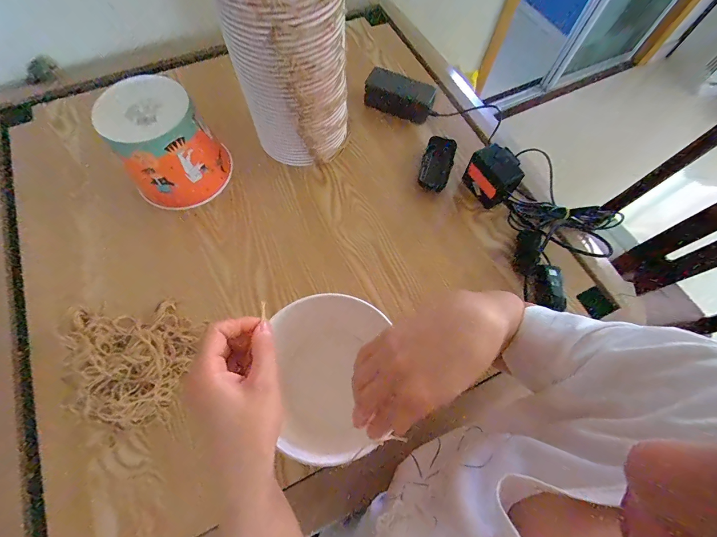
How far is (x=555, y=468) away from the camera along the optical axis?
0.255 meters

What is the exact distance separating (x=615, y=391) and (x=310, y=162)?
51.7cm

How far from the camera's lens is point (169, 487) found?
39.5 cm

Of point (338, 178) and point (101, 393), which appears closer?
point (101, 393)

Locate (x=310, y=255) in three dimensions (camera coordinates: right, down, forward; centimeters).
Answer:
(-7.8, -2.2, 52.7)

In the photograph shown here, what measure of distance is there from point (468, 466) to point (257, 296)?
353mm

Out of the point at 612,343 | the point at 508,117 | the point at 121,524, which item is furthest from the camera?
the point at 508,117

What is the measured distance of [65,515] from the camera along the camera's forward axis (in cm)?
38.0

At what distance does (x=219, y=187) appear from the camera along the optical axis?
551 millimetres

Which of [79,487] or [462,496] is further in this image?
[79,487]

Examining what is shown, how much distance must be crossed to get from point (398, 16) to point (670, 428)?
97.0cm

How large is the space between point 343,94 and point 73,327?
1.693ft

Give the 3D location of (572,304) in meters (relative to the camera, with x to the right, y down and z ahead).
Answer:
(0.338, 0.056, 0.511)

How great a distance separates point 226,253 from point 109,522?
0.363m

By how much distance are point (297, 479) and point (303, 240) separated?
0.333 m

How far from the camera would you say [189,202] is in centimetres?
53.3

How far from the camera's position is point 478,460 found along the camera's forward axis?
31.3 cm

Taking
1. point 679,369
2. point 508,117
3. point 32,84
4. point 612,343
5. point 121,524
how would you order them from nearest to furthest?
1. point 679,369
2. point 612,343
3. point 121,524
4. point 508,117
5. point 32,84

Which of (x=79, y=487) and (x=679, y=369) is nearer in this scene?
(x=679, y=369)

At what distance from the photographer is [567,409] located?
28.1cm

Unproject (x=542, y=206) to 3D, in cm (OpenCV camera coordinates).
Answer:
(30.8, -10.4, 54.0)

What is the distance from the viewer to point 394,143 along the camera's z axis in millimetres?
611

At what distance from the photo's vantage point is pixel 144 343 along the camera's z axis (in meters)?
0.416
